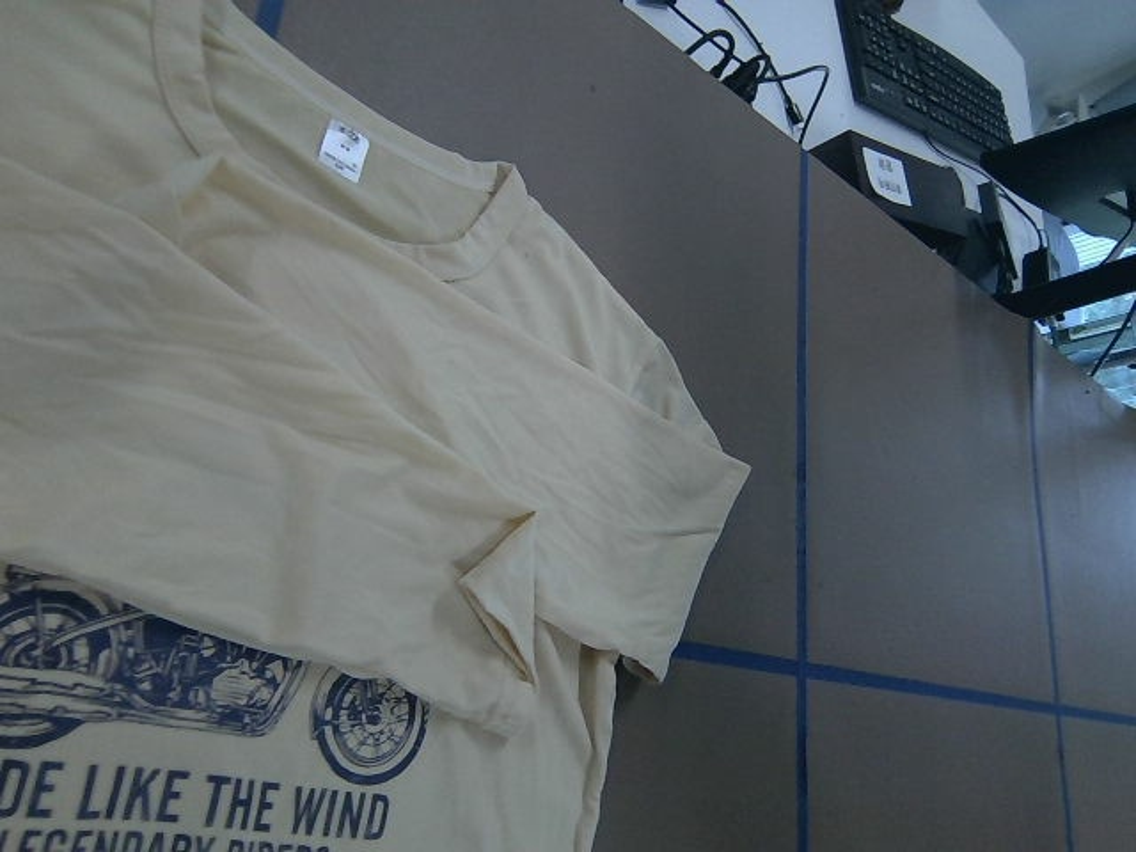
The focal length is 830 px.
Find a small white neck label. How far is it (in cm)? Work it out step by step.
Pixel: (343, 153)
Edges: (322, 140), (364, 159)
Size in the image = sqrt((364 - 322)^2 + (159 - 140)^2) = 46 px
Real size ≈ 2.0 cm
Distance = focal length * real size / size in the image = 830 * 2.0 / 46 = 36.1 cm
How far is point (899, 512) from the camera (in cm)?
64.5
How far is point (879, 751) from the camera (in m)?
0.566
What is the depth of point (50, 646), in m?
0.270
